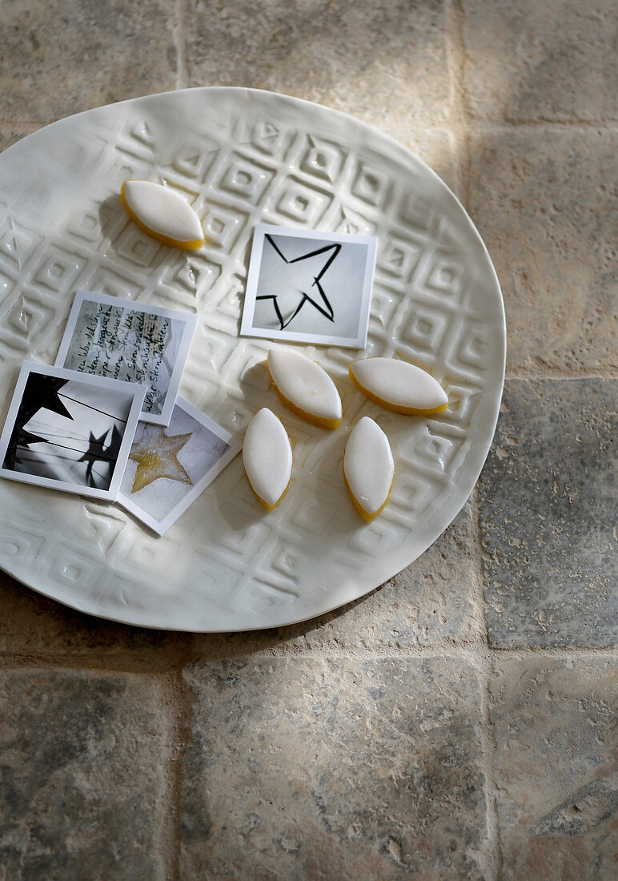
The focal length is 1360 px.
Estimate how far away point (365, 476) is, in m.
0.61
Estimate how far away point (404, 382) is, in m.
0.63
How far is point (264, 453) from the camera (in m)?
0.62
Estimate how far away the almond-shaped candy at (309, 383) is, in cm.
62.5
